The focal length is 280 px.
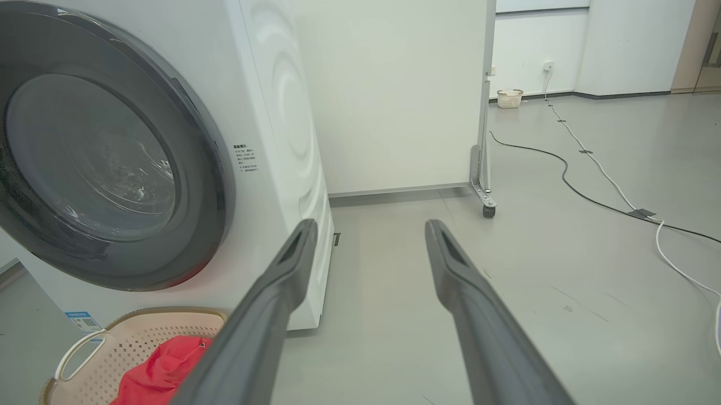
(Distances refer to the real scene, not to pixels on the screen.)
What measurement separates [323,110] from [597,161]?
113.0 centimetres

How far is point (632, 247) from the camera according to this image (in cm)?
65.4

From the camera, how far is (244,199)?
41.5cm

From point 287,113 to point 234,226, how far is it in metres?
0.22

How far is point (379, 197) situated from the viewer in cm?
111.0

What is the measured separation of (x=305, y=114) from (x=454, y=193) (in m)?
0.65

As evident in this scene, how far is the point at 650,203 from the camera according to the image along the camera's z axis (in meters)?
0.79

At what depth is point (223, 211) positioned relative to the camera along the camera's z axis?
0.39 metres

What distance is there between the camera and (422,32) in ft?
2.44

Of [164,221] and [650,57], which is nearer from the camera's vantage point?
[164,221]

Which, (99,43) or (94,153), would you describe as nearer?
(99,43)

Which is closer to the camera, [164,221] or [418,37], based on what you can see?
[164,221]

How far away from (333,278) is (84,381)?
0.50 metres

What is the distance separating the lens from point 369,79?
0.80 meters

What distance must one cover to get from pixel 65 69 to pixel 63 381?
455 millimetres

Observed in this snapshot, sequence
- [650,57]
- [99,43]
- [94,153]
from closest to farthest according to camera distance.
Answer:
[99,43]
[94,153]
[650,57]

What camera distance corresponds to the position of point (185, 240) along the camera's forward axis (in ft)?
1.36

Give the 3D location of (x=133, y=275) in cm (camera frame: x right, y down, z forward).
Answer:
(-37.5, 8.1, 44.7)

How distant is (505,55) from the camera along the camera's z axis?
216.7 cm

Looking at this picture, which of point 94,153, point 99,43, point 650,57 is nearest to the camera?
point 99,43

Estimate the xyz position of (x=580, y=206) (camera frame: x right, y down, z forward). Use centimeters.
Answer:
(68.7, -6.1, 84.5)

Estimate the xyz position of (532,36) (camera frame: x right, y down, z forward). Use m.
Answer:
(1.338, -1.486, 2.085)

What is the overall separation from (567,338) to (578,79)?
2.60m
